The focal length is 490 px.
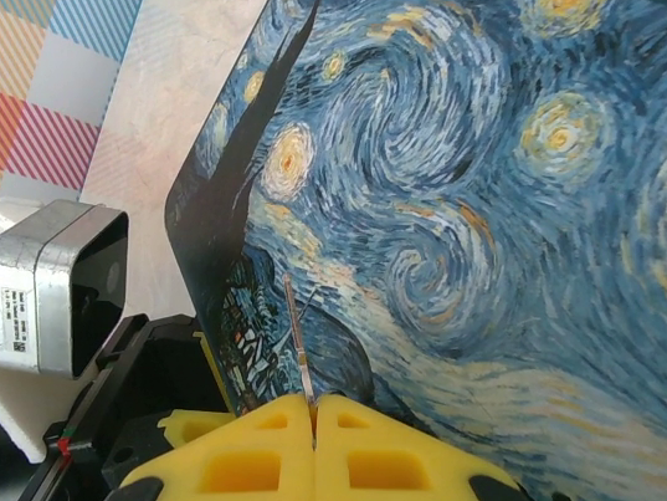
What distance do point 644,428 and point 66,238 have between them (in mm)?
127

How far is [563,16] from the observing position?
3.34 inches

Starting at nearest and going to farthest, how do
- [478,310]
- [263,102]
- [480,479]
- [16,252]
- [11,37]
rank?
1. [480,479]
2. [478,310]
3. [16,252]
4. [263,102]
5. [11,37]

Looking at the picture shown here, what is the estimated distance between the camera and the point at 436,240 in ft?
0.31

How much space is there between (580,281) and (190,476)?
0.06 m

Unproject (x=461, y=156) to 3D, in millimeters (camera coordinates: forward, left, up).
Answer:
(94, -24, 18)

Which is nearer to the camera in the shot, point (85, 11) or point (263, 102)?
point (263, 102)

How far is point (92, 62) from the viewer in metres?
0.59

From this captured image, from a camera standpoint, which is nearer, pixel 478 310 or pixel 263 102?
pixel 478 310

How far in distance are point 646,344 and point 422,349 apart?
36 mm

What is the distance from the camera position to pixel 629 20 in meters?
0.08

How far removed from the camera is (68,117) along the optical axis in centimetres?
58.9

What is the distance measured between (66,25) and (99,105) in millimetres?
98

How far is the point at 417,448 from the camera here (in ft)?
0.24

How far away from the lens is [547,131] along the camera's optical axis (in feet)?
0.27

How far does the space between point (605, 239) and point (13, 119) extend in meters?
0.66

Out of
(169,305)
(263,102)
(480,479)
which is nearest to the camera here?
(480,479)

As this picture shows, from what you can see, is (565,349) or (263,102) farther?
(263,102)

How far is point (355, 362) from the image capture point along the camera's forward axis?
10.5 centimetres

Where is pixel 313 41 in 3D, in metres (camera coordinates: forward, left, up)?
(0.137, 0.006, 0.059)

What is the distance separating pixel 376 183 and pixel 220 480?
67mm

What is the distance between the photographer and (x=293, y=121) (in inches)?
5.41

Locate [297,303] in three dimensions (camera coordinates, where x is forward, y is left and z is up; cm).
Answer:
(12.1, 0.9, -1.3)
